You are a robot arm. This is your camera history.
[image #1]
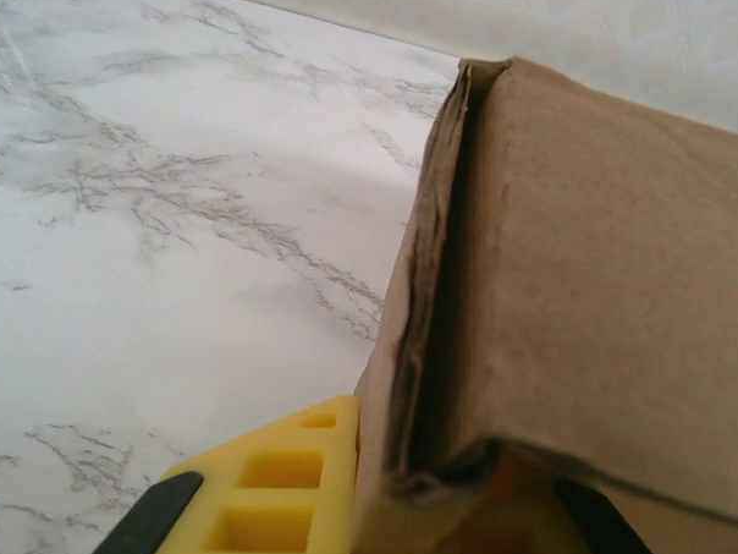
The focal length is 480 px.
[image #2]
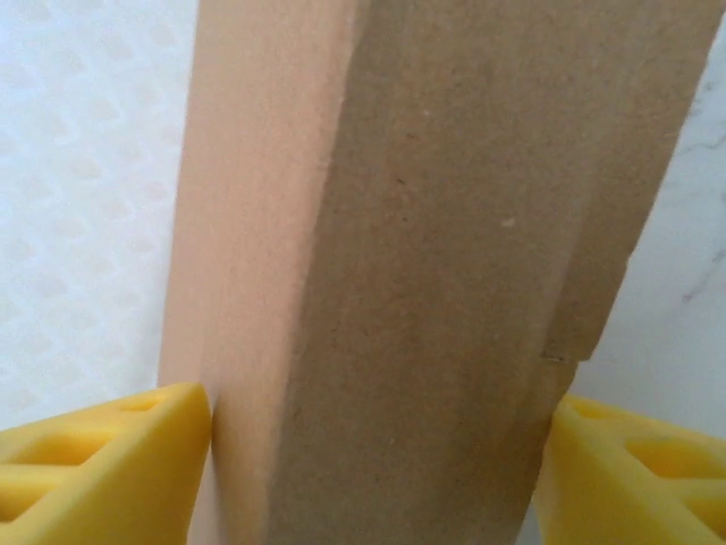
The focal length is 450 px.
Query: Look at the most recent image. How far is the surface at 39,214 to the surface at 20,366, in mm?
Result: 163
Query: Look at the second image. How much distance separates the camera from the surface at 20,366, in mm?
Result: 465
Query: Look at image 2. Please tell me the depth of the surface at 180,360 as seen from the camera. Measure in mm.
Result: 148
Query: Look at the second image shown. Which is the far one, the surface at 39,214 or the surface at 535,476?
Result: surface at 39,214
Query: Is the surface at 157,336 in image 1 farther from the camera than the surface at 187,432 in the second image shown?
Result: yes
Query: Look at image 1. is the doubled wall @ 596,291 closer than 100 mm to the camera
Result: yes
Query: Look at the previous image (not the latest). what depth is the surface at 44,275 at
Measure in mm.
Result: 210
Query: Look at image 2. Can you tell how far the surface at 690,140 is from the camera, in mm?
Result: 124
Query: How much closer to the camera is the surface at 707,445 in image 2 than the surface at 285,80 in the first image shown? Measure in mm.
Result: 251
